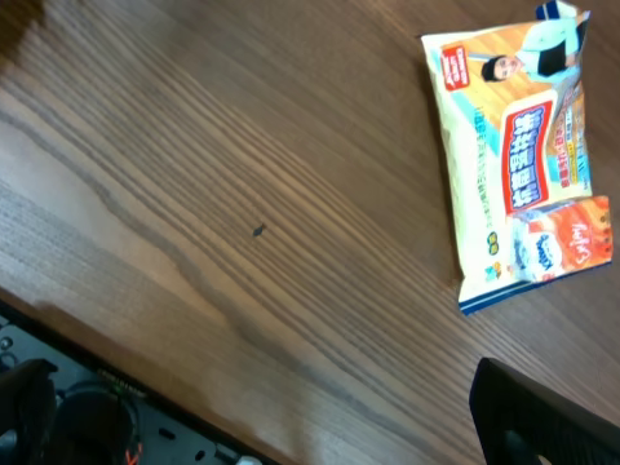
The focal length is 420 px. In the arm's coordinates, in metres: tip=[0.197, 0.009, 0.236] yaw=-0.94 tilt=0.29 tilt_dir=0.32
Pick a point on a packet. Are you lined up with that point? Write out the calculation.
Packet: at (504, 70)
Going straight down, the gripper lands at: (234, 219)
Gap right in the image: about 0.185 m
Gap up in the image: about 0.111 m
Image right, in the arm's axes = (cos(yaw), sin(yaw)) = (cos(-0.94), sin(-0.94)) = (0.590, -0.808)
Image up, in the arm's axes = (-sin(yaw), cos(yaw)) = (0.808, 0.590)
Move = gap right * image right + gap up * image up = 0.185 * (0.590, -0.808) + 0.111 * (0.808, 0.590) = (0.199, -0.084) m
Goal = tip + move = (0.197, 0.009) + (0.199, -0.084) = (0.396, -0.075) m
Length of the move = sqrt(0.199^2 + (-0.084)^2) = 0.216 m
Lined up (within 0.02 m)? 0.216 >= 0.02, so no
